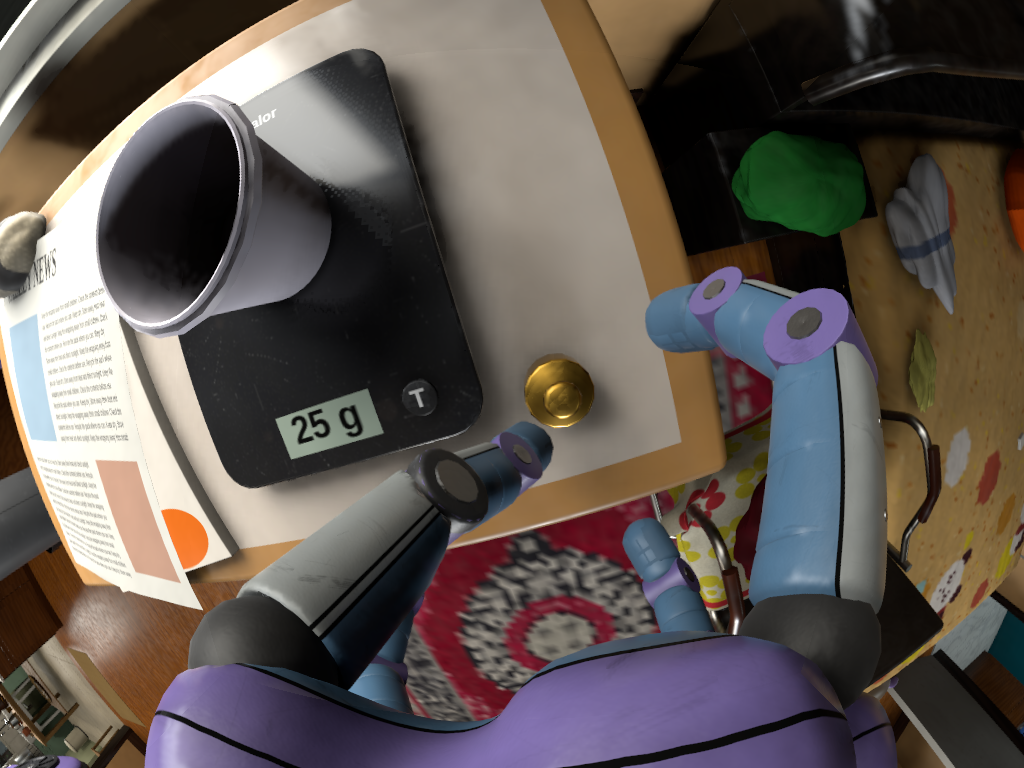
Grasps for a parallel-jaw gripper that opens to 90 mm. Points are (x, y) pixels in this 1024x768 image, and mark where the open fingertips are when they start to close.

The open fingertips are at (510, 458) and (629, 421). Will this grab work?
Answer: No

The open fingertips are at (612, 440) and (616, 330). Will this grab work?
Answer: No

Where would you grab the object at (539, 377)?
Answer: [[506, 408], [605, 363]]

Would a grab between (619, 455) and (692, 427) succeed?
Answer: No

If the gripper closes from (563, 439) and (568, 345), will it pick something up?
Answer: Yes

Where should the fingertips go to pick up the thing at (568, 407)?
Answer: [[519, 408], [599, 378]]

